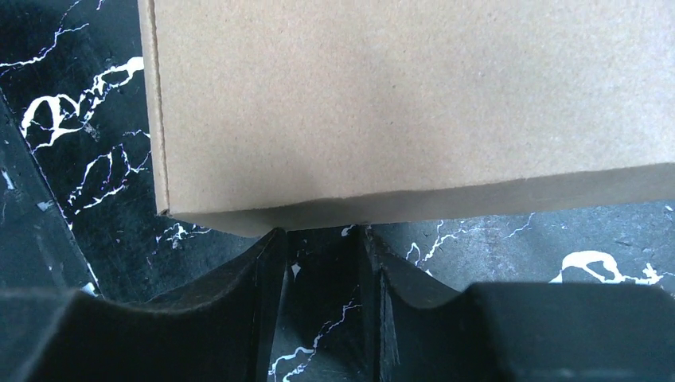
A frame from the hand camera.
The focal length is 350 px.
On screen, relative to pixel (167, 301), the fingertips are higher.
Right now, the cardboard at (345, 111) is 6.7 cm from the gripper tips.
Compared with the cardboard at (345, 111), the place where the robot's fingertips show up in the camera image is lower.
